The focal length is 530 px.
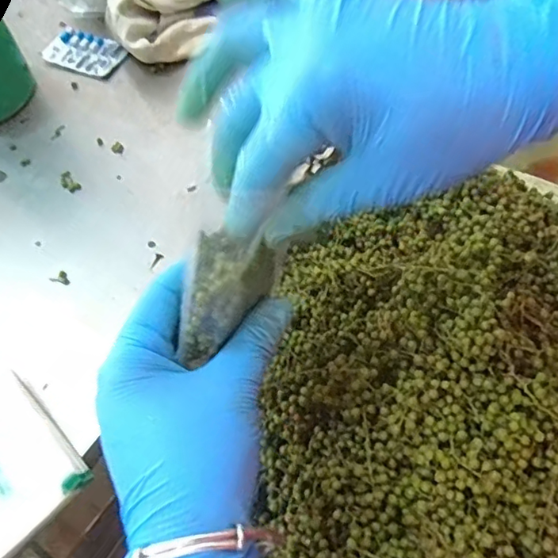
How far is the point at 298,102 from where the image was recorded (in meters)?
0.17

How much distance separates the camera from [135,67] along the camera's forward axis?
548 mm

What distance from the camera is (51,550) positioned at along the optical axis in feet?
1.77

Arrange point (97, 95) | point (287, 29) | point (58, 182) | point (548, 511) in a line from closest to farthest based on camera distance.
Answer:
point (287, 29), point (548, 511), point (58, 182), point (97, 95)

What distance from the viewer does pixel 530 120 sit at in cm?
17.7

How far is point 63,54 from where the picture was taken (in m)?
0.56

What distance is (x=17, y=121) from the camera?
517mm

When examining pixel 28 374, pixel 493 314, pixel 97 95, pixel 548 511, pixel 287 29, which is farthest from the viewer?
pixel 97 95

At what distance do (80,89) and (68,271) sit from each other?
0.735 feet

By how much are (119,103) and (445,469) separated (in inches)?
17.57

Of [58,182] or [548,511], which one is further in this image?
[58,182]

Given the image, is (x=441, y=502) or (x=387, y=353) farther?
(x=387, y=353)

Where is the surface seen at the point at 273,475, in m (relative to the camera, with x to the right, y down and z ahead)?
(-0.003, 0.121, 0.326)

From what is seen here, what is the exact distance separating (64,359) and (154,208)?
140 millimetres

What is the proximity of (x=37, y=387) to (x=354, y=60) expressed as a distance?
31.8 centimetres

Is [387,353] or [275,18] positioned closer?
[275,18]

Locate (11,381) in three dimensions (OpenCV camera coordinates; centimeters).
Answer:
(-18.9, 7.3, 37.5)

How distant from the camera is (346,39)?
0.565 feet

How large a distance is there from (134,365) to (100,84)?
1.343 ft

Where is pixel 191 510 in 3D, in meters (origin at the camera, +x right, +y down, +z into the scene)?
(-0.033, 0.088, 0.200)

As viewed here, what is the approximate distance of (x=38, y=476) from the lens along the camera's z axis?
0.33 m

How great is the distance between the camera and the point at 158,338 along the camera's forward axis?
238mm

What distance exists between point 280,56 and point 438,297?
0.18 m
